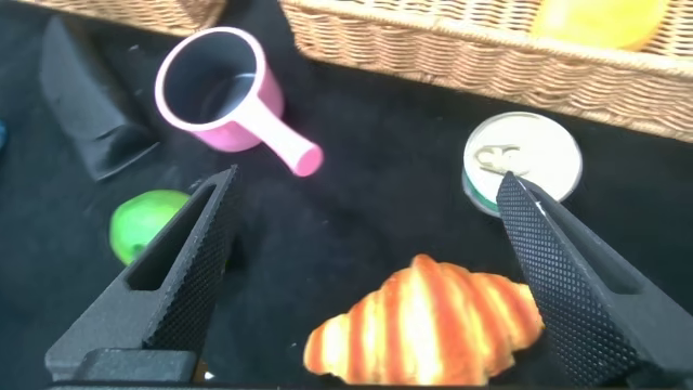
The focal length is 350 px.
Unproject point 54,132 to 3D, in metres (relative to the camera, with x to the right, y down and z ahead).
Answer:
(-0.289, -0.066, 0.347)

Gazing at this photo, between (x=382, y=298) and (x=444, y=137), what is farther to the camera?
(x=444, y=137)

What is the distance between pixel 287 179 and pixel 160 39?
0.695ft

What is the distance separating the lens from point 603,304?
74mm

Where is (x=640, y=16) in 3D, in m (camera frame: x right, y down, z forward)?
(0.174, -0.106, 0.204)

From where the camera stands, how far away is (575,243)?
0.302ft

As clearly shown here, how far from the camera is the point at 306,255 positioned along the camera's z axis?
26.3cm

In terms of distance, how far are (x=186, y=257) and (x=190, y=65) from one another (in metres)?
0.25

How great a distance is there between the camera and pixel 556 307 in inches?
3.57

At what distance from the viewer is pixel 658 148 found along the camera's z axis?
23.8cm

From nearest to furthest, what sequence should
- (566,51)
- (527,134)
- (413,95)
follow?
(566,51) < (527,134) < (413,95)

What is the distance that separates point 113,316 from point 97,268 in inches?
11.00

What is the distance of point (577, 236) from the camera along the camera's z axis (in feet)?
0.30

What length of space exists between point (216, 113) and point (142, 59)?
113mm

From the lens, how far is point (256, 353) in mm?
250

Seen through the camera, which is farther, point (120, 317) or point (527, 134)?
point (527, 134)

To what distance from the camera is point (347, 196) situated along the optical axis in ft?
0.89

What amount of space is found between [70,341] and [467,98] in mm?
278

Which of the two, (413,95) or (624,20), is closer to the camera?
(624,20)

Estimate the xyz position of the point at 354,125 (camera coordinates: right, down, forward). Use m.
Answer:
(0.008, -0.060, 0.287)

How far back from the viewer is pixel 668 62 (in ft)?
0.60

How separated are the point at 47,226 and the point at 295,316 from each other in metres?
0.25

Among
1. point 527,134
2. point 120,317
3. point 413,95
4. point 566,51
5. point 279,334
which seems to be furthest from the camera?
point 413,95
